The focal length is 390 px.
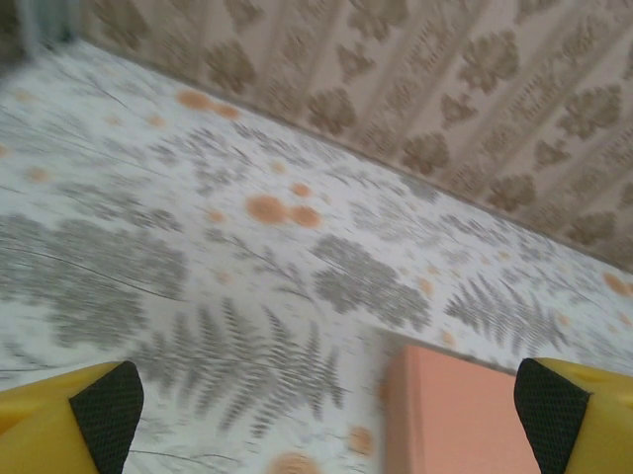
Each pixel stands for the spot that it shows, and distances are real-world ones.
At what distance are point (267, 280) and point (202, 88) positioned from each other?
0.297 meters

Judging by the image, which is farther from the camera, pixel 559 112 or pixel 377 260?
pixel 559 112

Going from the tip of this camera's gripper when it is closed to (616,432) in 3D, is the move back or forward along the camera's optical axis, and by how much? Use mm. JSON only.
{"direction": "back", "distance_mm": 31}

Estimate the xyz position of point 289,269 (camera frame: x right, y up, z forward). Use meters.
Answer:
(-0.027, -0.028, 0.347)

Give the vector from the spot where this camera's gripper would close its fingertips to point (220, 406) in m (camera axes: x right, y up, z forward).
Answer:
(-0.068, -0.077, 0.159)

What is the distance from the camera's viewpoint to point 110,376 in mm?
83

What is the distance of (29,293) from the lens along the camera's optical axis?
0.255 meters

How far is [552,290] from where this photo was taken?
1.548 feet

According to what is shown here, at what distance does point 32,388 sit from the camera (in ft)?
0.252

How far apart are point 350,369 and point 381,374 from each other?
2.7 cm

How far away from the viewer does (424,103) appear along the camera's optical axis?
1.578 ft

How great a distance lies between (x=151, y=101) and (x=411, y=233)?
330 millimetres

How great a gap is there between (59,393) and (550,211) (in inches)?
24.69

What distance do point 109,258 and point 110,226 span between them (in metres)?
0.032

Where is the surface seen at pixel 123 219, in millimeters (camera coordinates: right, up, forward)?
(-163, 15, 318)

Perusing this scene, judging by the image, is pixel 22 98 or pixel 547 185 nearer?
pixel 22 98

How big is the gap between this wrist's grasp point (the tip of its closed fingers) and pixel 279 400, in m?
0.196

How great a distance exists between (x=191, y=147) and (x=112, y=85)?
0.122 metres

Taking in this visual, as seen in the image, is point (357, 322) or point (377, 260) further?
point (377, 260)

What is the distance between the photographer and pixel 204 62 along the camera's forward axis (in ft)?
1.614

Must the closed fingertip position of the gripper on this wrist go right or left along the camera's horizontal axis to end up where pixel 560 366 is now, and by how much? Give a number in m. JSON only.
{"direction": "right", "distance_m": 0.050}

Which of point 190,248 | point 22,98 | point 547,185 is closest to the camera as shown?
point 190,248

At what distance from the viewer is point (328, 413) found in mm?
276

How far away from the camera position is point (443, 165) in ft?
1.765

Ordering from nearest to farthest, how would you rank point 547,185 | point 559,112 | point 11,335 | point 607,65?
point 11,335 < point 607,65 < point 559,112 < point 547,185

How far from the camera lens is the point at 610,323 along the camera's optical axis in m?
0.471

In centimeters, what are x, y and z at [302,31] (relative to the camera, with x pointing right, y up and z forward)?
(-2.1, 24.1, 44.6)
